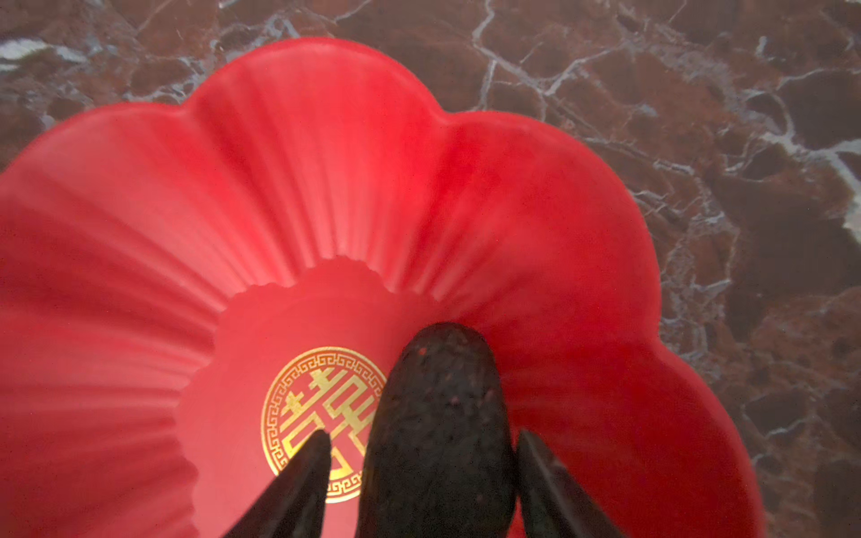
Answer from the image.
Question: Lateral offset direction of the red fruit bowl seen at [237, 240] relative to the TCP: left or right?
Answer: Easy: left.

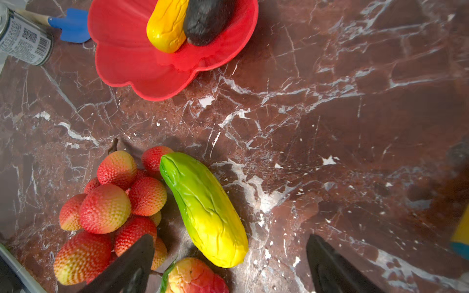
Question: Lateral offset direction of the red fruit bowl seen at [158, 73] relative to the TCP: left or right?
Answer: Easy: left.

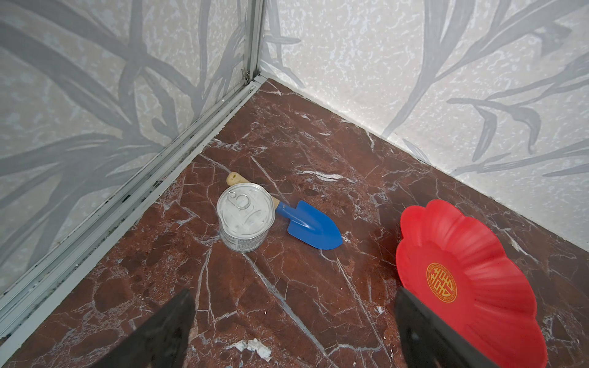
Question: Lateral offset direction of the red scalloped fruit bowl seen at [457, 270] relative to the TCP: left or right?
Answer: Easy: right.

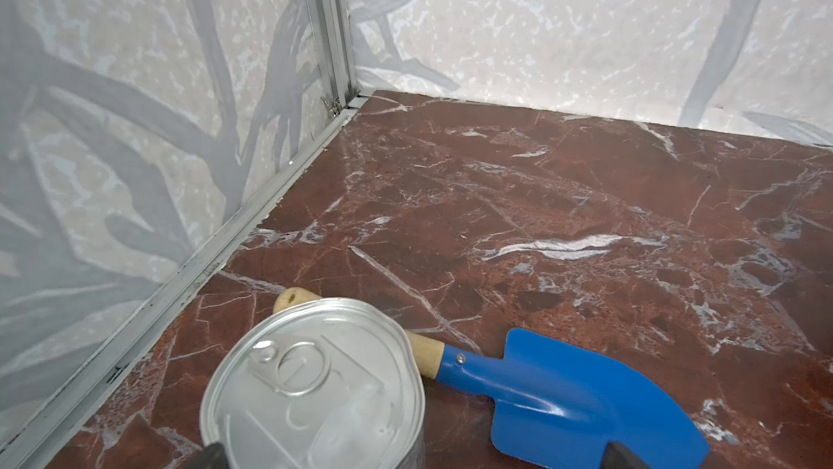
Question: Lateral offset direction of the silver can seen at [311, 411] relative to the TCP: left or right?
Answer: Easy: left.

